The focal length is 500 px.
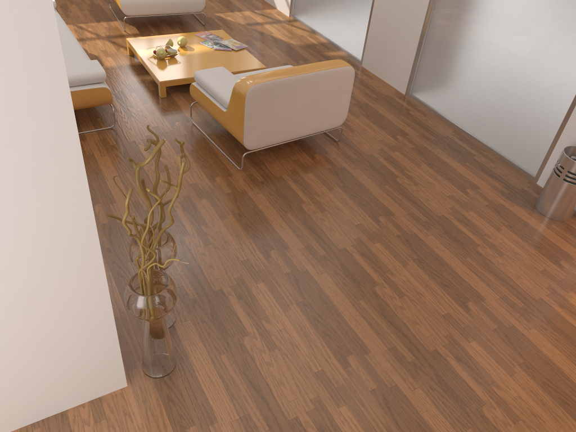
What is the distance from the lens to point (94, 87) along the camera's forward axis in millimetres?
3528

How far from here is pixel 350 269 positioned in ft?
9.35

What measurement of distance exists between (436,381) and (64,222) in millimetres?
1761

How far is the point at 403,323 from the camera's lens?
258 centimetres

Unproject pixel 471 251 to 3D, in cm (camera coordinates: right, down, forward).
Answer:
(113, 22, 307)

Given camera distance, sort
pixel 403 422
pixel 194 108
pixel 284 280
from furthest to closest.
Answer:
pixel 194 108 > pixel 284 280 > pixel 403 422

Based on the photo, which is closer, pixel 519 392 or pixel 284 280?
pixel 519 392

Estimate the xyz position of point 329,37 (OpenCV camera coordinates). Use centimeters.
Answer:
(46, -201, 561)

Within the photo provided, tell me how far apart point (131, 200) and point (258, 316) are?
3.95ft

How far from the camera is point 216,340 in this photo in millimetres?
2387

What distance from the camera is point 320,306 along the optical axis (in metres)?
2.61

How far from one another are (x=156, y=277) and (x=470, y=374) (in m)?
1.53

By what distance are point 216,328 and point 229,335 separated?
8 centimetres

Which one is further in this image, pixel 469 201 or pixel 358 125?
pixel 358 125

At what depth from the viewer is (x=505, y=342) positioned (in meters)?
2.54

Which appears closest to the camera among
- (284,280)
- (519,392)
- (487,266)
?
(519,392)

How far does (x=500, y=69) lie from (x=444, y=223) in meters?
1.41

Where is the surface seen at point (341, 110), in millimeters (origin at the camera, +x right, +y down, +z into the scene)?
(393, -780, 3687)

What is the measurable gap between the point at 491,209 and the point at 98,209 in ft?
8.48

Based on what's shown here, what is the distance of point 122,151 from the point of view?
11.7ft

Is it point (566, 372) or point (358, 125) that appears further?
point (358, 125)

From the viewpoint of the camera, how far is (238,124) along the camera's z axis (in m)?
3.30

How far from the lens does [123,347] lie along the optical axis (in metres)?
2.31
